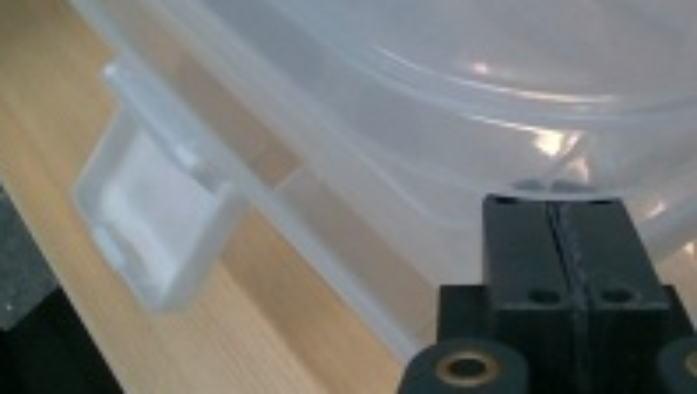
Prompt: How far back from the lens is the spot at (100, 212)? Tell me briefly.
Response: Close to 0.272 meters.

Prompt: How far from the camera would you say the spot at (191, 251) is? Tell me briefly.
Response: It's about 0.230 meters away.

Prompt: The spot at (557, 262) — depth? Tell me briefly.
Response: About 0.086 meters from the camera.

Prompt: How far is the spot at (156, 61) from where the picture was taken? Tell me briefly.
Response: Depth: 0.246 meters.

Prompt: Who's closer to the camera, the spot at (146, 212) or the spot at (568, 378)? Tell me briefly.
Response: The spot at (568, 378) is closest.

